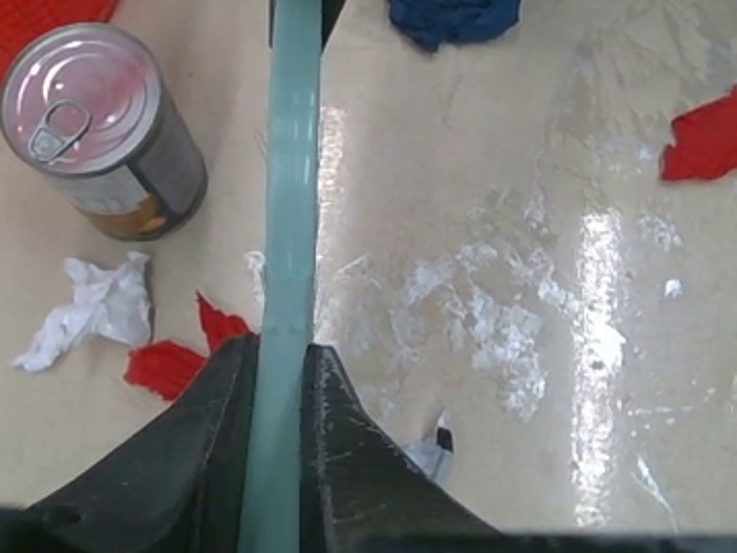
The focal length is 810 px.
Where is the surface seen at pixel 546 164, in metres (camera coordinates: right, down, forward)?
(0.099, -0.064, 0.456)

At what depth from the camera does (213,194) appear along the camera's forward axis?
451mm

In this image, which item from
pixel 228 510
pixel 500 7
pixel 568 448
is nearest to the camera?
pixel 228 510

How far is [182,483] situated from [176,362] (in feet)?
1.138

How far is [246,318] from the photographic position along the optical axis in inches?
17.07

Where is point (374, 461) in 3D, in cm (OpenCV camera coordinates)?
(0.1, 2.1, 9.4)

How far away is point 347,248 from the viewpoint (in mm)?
443

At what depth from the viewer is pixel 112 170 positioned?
1.133 ft

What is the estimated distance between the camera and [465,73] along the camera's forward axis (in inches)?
18.49

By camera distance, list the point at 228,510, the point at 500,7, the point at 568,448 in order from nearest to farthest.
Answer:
the point at 228,510, the point at 568,448, the point at 500,7

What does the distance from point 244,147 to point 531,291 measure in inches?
7.07

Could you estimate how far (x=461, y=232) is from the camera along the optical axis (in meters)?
0.446

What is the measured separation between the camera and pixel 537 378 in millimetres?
427

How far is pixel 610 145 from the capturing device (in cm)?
45.9

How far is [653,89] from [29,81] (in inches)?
13.33

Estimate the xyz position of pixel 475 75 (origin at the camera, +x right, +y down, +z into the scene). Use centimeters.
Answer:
(6.2, -11.8, 46.9)

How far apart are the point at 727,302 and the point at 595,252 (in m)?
0.073

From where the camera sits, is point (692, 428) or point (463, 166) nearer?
point (692, 428)

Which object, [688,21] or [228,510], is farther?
[688,21]

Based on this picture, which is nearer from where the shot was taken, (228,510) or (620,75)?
(228,510)

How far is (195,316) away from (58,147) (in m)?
0.126

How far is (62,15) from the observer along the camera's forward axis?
16.75 inches

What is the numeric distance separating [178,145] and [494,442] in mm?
218
